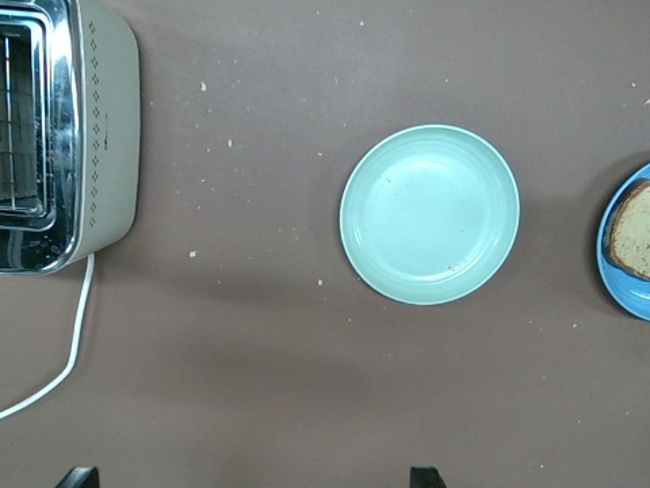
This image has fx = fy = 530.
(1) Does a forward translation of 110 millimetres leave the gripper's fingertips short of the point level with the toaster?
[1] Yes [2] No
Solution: 1
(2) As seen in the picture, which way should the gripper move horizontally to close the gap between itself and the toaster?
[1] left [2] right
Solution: 1
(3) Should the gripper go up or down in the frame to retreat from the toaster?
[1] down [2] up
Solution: 1
